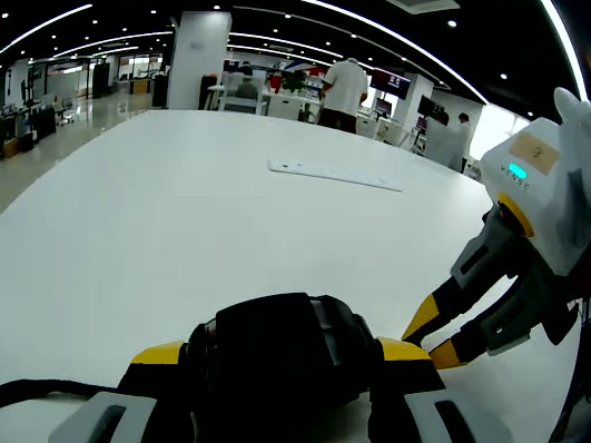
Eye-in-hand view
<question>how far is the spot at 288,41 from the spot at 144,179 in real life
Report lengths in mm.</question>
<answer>6519 mm</answer>
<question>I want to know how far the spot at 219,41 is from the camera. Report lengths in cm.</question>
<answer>382.7 cm</answer>
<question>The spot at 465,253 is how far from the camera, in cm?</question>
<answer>15.2 cm</answer>
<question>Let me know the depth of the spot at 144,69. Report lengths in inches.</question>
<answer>154.9 in</answer>
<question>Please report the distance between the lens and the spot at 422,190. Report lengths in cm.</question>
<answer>46.7 cm</answer>
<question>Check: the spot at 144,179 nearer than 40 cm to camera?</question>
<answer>Yes</answer>
